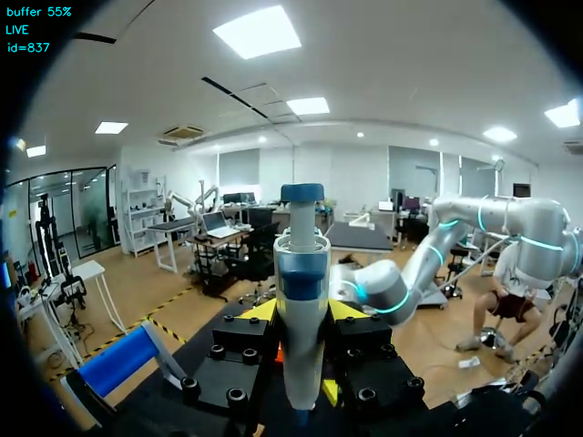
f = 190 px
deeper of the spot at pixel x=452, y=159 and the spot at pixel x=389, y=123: spot at pixel x=452, y=159
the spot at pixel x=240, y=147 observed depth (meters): 5.0
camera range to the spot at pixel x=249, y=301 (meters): 2.1
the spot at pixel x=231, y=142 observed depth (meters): 4.3
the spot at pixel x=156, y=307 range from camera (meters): 1.7
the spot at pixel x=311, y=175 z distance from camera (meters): 5.1
